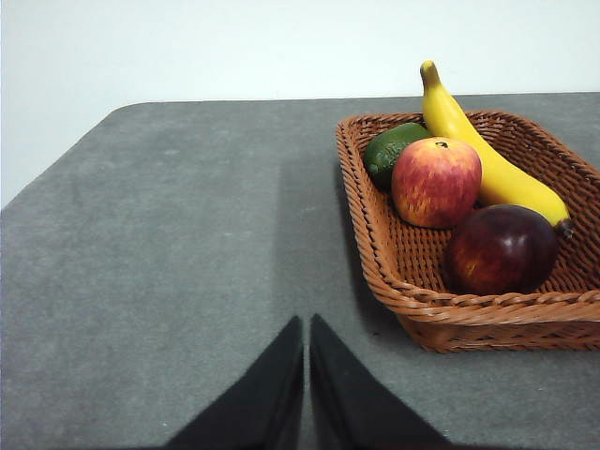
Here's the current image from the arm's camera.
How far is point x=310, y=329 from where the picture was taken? The distance between the camera and point x=310, y=329 comes out to 27.5 centimeters.
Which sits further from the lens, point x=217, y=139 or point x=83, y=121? Given point x=83, y=121 and point x=217, y=139, the farther one from the lens is point x=83, y=121.
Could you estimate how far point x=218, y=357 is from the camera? Point x=218, y=357 is at a depth of 25.7 centimeters.
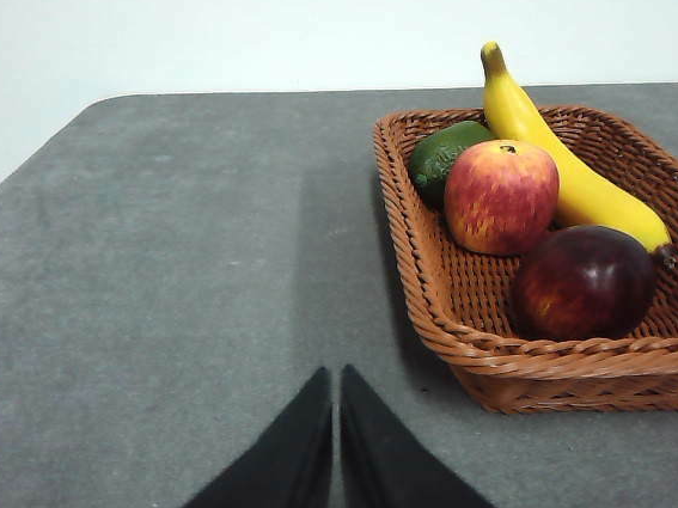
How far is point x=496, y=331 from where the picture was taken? The distance between the camera and point x=496, y=331 comes out to 29.4 centimeters.
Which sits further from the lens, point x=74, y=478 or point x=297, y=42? Given point x=297, y=42 and point x=74, y=478, the farther one from the lens is point x=297, y=42.
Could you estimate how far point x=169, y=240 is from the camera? Point x=169, y=240 is at a depth of 39.1 centimeters.
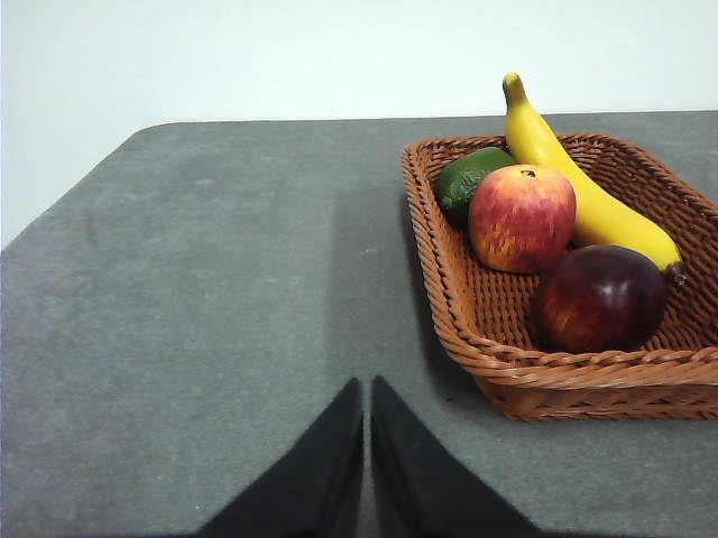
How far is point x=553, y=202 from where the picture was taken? The distance between the camera and point x=553, y=202 comes out to 31.9 centimeters.
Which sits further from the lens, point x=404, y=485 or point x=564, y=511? Given point x=564, y=511 and point x=404, y=485, the farther one from the lens is point x=564, y=511.
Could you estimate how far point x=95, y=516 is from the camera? Point x=95, y=516 is at a depth of 21.8 centimeters.
